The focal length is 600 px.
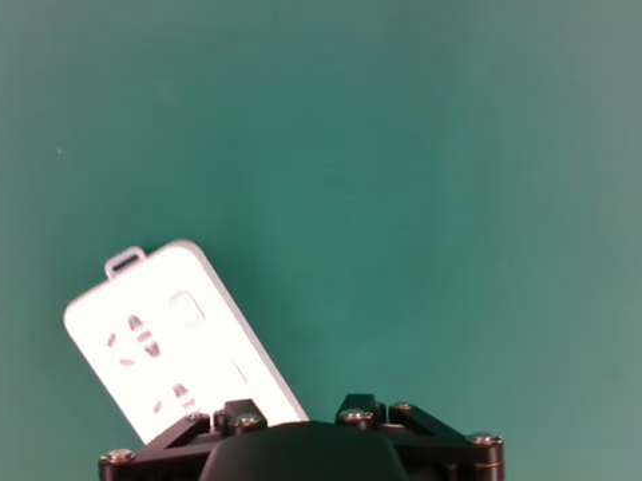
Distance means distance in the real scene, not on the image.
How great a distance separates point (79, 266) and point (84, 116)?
0.078 metres

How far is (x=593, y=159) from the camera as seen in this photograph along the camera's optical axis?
0.334 metres

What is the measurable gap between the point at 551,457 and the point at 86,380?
267 mm

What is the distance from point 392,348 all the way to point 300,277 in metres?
0.066

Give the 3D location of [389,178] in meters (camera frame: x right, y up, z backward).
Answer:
(0.037, 0.033, -0.326)

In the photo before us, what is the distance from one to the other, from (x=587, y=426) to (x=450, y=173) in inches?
6.66

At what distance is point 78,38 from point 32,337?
15.7 centimetres

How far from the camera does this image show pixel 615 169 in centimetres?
33.6

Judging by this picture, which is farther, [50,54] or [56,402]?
[56,402]

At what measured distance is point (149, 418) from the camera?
30.3 cm

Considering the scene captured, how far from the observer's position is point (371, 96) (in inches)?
12.59

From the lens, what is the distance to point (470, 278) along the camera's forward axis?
0.337 m

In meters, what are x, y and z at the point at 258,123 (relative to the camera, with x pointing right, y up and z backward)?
(-0.033, 0.061, -0.316)

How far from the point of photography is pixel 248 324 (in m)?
0.318

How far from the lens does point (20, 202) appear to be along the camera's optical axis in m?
0.310

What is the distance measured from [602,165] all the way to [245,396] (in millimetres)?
229

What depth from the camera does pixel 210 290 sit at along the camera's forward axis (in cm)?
29.8

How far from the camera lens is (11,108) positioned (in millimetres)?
305

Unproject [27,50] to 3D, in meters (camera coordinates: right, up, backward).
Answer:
(-0.147, 0.095, -0.302)
